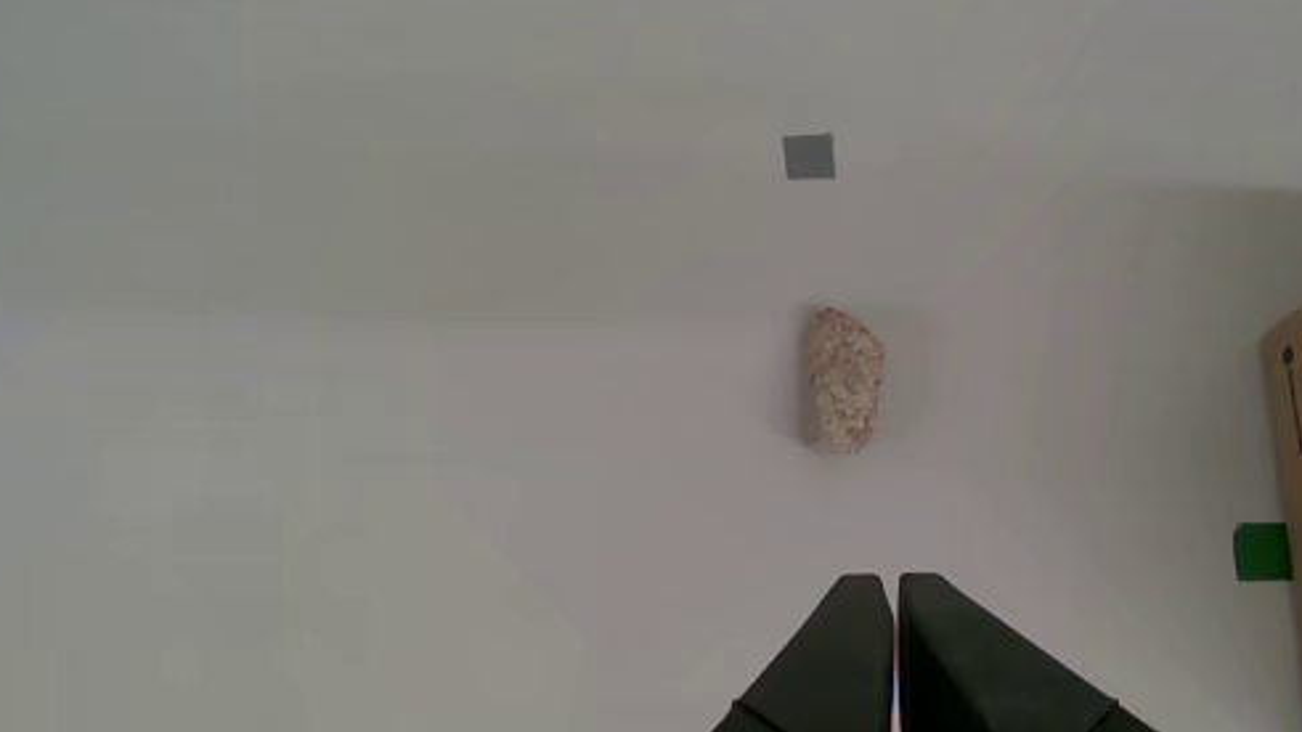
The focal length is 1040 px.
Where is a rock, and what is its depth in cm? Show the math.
Position in the image: (847, 356)
Endpoints: (845, 314), (845, 452)
Span in pixels = 452 - 314 = 138 px
Physical span ≈ 5.8 cm
Distance = focal length · physical span / span in pixels = 1040 · 5.8 / 138 = 43.7 cm
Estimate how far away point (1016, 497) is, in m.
0.44
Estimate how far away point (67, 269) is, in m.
0.43
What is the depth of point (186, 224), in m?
0.44
